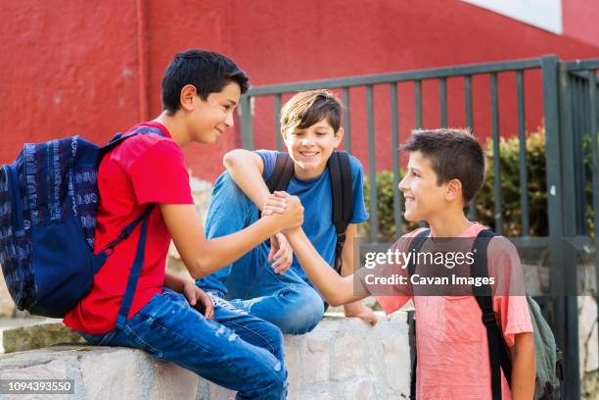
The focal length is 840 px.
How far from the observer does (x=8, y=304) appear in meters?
6.14

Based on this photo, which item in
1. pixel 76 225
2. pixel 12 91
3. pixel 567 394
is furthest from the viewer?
pixel 12 91

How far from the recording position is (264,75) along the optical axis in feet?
20.6

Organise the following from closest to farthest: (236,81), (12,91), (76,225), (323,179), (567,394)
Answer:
1. (76,225)
2. (236,81)
3. (323,179)
4. (567,394)
5. (12,91)

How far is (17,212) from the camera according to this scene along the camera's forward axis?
90.4 inches

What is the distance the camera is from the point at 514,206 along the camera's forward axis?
6.23m

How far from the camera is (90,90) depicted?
6.14m

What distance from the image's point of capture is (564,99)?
16.8 feet

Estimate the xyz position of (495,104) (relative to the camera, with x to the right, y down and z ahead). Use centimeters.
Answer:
(124, -60, 530)

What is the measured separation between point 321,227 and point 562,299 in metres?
2.43

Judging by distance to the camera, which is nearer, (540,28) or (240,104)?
(240,104)

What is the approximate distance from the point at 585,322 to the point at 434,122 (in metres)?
2.90

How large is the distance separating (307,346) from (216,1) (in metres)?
3.28

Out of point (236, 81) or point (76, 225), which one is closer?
point (76, 225)

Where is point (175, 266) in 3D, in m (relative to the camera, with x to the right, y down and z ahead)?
(-0.88, 0.47, 5.98)

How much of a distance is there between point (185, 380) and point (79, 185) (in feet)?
2.57

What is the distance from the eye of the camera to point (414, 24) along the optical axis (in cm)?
805

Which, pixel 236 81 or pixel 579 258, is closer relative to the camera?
pixel 236 81

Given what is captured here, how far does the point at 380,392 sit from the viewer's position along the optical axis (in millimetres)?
3793

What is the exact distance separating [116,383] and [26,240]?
0.50 metres

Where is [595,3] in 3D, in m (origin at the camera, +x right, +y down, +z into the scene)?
(4.01, -2.66, 11.37)

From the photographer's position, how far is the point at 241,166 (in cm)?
328

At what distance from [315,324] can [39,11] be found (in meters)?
3.99
